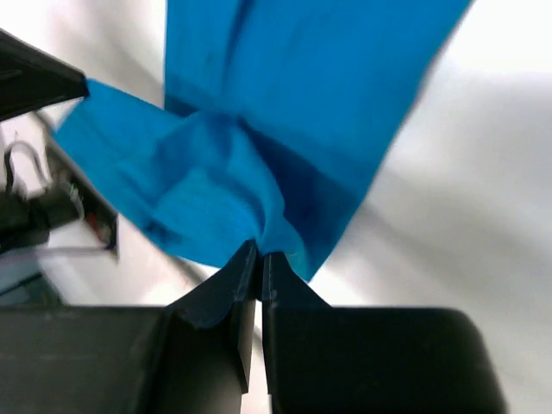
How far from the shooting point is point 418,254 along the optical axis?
208 millimetres

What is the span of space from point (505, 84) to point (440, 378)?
0.531 ft

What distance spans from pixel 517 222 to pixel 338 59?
0.416 feet

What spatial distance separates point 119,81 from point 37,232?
0.851 feet

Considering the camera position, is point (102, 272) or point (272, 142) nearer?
point (272, 142)

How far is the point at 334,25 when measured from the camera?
18.2 cm

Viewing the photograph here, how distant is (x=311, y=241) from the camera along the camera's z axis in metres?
0.26

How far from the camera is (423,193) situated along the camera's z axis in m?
0.19

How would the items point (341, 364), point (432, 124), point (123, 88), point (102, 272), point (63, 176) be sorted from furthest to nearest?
point (102, 272), point (63, 176), point (123, 88), point (432, 124), point (341, 364)

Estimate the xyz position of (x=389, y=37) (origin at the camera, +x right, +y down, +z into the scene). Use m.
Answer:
(0.057, -0.087, 0.167)

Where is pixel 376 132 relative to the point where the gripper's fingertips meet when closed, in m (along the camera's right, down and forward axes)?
(0.064, -0.062, 0.043)

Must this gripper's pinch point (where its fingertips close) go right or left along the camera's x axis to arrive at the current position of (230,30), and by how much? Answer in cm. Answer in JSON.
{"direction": "left", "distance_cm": 2.4}

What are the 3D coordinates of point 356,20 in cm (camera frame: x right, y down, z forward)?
(4.2, -9.9, 17.4)

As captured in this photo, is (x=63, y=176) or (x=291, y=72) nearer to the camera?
(x=291, y=72)

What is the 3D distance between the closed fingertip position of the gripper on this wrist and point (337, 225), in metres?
0.10

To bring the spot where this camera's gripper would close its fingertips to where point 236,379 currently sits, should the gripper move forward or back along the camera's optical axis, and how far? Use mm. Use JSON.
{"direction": "back", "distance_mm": 82}

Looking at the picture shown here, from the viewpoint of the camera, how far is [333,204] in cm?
23.4

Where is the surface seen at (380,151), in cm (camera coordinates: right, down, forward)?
(6.1, -3.5, 19.6)

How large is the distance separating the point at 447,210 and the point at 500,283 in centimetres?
4.9

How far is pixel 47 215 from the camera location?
1.576 ft

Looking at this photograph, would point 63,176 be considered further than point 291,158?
Yes

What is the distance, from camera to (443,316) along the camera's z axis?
35mm

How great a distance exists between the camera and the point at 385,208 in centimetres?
21.0

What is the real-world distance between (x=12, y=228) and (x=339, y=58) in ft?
1.50

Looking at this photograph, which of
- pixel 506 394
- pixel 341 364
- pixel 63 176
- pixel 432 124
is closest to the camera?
pixel 341 364

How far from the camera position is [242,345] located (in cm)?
6.7

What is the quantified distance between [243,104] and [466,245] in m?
0.17
